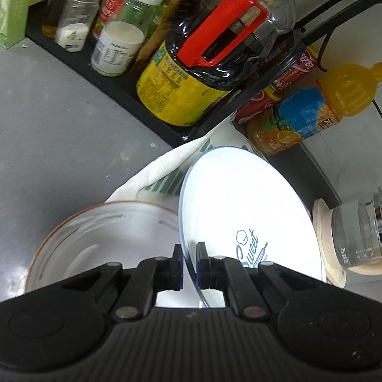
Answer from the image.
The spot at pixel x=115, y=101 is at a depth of 24.8 centimeters.
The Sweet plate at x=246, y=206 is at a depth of 20.9 centimeters.
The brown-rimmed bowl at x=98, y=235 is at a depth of 17.3 centimeters.
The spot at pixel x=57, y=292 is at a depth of 6.1 centimeters.
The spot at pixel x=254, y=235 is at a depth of 20.9 centimeters.
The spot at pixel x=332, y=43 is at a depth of 23.8 centimeters.
